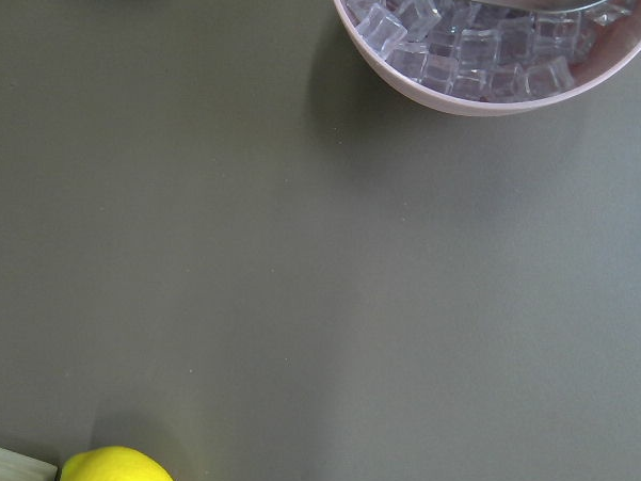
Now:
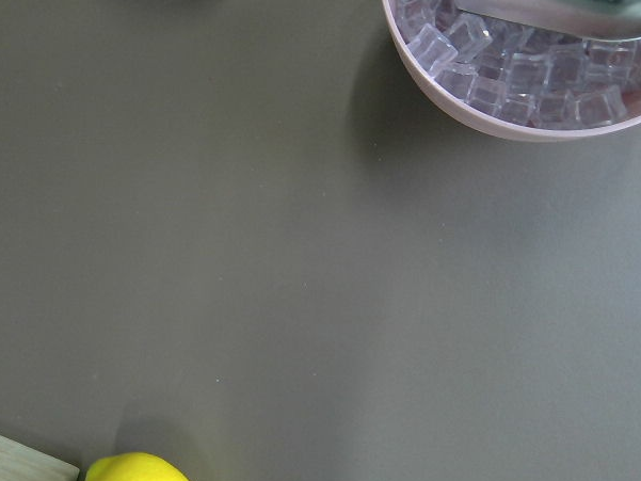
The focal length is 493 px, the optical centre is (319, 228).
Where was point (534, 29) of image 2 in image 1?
[481, 4]
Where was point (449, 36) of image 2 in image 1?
[399, 16]
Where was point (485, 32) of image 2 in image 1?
[434, 10]
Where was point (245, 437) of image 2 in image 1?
[221, 425]
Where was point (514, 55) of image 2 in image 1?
[463, 32]
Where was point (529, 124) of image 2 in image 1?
[482, 99]
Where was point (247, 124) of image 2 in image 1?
[207, 113]
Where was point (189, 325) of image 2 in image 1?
[159, 318]
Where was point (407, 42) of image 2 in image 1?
[357, 23]
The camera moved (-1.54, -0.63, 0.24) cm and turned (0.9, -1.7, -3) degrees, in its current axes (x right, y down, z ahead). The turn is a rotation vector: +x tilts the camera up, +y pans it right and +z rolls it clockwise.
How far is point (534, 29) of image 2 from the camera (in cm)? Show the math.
Match in image 1: (481, 4)
Lens distortion: small
Without the rotation = (481, 4) rotated by (-0.9, 1.7, 3) degrees = (508, 20)
Shift in x = 508 - 534 = -26 px
Pixels from centre = 508 - 319 = 189 px
Depth = (focal length × move right - pixels from centre × move ahead) / shift = (493 × (-1.54) - 189 × 0.24) / (-26) = (-759.22 - 45.36) / (-26) = -804.58 / (-26) = 30.9 cm
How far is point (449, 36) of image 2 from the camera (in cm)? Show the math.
Match in image 1: (399, 16)
Lens distortion: small
Without the rotation = (399, 16) rotated by (-0.9, 1.7, 3) degrees = (424, 29)
Shift in x = 424 - 449 = -25 px
Pixels from centre = 424 - 319 = 105 px
Depth = (focal length × move right - pixels from centre × move ahead) / shift = (493 × (-1.54) - 105 × 0.24) / (-25) = (-759.22 - 25.2) / (-25) = -784.42 / (-25) = 31.4 cm
